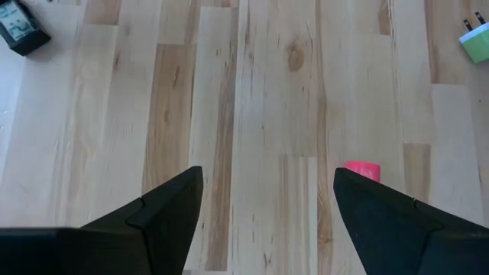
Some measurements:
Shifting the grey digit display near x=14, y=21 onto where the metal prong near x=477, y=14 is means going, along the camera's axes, 50.4 cm right, 2.2 cm up and 2.9 cm forward.
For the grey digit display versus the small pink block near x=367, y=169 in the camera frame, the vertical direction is up.
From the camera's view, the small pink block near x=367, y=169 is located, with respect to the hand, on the right.
